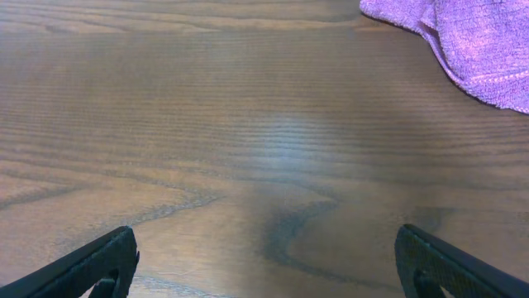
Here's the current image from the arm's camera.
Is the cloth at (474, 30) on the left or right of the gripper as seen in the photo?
Right.
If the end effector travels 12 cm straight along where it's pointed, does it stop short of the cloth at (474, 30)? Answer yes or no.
Yes.
